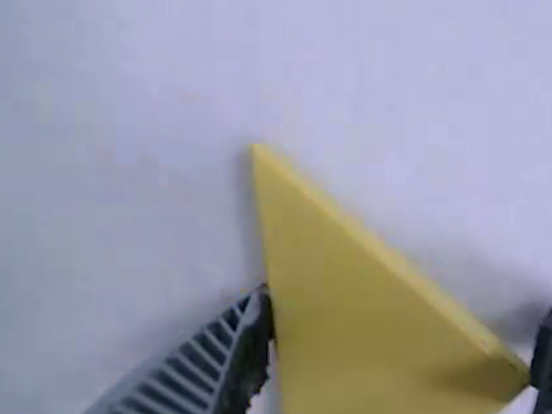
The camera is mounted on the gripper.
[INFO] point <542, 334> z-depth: 10 cm
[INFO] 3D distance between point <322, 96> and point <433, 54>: 2 cm
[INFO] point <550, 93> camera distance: 11 cm
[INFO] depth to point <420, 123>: 11 cm
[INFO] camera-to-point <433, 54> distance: 11 cm
